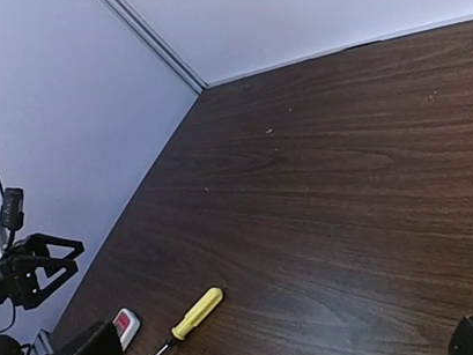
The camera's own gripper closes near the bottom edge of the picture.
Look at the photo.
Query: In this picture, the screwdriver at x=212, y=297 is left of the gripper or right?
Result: left
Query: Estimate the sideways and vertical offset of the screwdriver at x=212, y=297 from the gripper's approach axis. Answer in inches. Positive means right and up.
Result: [-3.3, -10.2]
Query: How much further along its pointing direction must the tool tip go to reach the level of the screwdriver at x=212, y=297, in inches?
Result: 10.3
